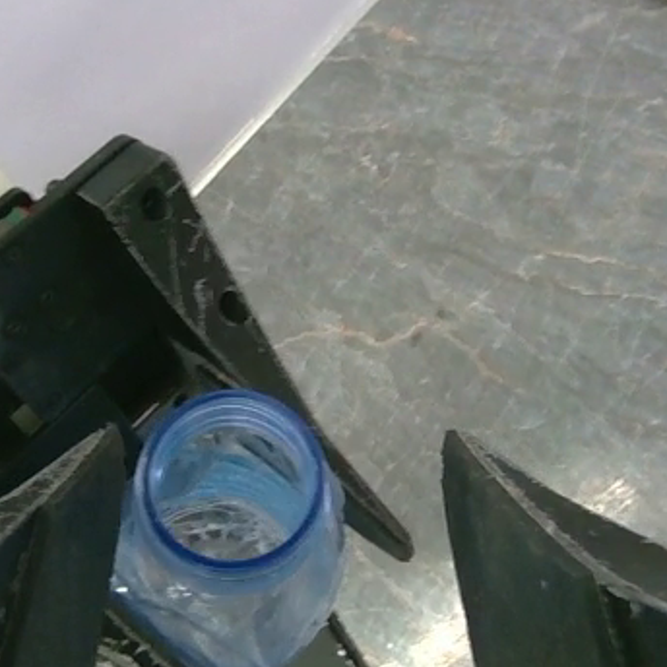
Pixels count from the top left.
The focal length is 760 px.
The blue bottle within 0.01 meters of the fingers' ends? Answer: No.
